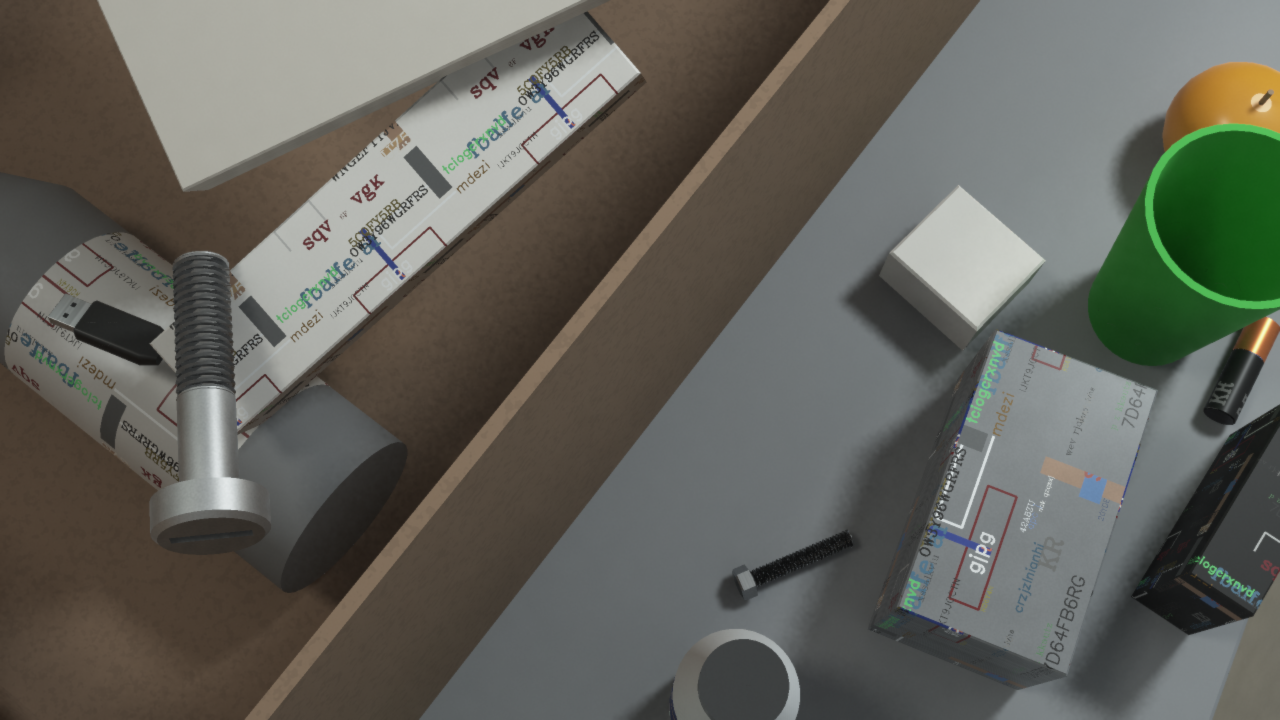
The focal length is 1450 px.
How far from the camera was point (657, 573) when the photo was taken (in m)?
0.63

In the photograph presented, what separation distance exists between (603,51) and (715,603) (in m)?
0.25

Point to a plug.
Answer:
(108, 329)

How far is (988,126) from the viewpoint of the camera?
686 mm

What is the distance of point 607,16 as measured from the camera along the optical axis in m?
0.70

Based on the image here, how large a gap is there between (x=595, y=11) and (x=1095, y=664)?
37.6 centimetres

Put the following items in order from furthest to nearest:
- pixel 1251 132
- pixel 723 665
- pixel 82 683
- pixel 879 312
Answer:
pixel 879 312
pixel 82 683
pixel 1251 132
pixel 723 665

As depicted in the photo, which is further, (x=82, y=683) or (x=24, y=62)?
(x=24, y=62)

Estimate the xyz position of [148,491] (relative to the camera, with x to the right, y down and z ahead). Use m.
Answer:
(-0.214, 0.057, 0.634)

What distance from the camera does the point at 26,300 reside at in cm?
58.1

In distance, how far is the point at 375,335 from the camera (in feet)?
2.15

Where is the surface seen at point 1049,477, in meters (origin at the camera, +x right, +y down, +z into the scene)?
(0.158, 0.045, 0.561)

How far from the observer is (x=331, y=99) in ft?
1.65

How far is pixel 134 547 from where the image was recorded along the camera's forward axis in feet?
2.06

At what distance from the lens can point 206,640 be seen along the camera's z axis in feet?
2.02

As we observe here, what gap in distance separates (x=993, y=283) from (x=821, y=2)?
0.17 m

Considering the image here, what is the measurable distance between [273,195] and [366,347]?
0.287 ft

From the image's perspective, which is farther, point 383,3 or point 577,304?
point 577,304
